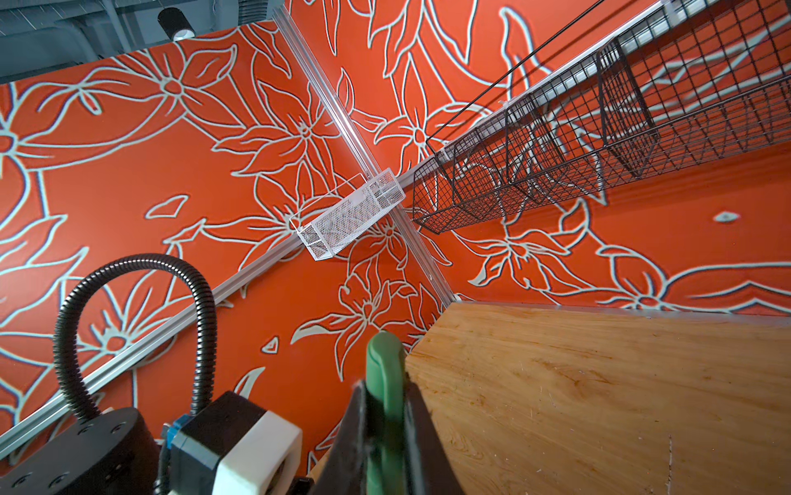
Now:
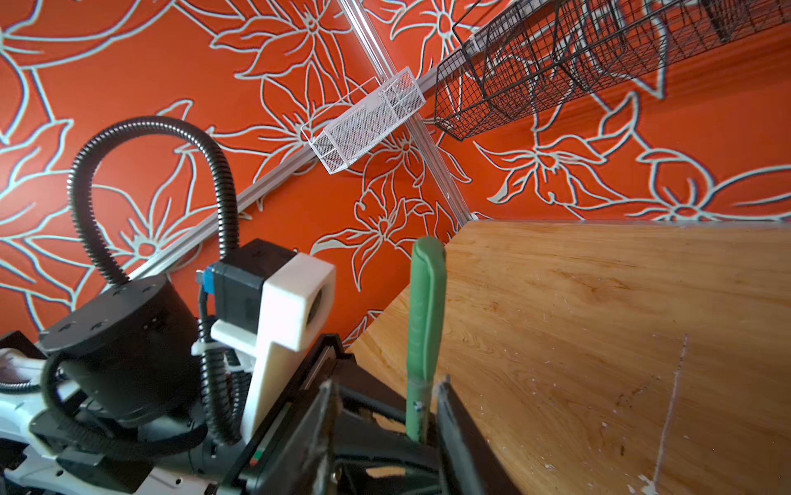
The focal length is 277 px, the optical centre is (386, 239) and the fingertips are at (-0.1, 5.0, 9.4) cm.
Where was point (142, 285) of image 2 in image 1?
[112, 421]
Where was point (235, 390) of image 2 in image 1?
out of view
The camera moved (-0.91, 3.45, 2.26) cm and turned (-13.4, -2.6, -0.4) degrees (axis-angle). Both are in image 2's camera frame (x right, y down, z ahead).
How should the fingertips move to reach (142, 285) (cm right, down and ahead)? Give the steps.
Same point in image 1: (112, 421)
Lens distortion: small, but non-square pixels can throw off triangulation
Depth ≈ 17.0 cm
Right of the camera ≈ -15.0 cm
Down from the camera ≈ 2.6 cm
Offset = (right, down, depth) - fingertips = (-15.0, 2.6, 17.0) - (-0.1, 5.0, 9.4) = (-14.9, -2.4, 7.6) cm
Between the fingers? no
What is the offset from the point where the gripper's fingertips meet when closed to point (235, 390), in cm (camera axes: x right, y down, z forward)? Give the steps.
Same point in image 1: out of view, so can't triangulate
Depth ≈ 14.1 cm
Right of the camera ≈ -7.7 cm
Down from the camera ≈ 7.2 cm
Offset = (right, down, depth) - fingertips = (-7.7, 7.2, 14.1) - (-0.1, 5.0, 9.4) = (-7.6, 2.2, 4.7) cm
Between the fingers? no
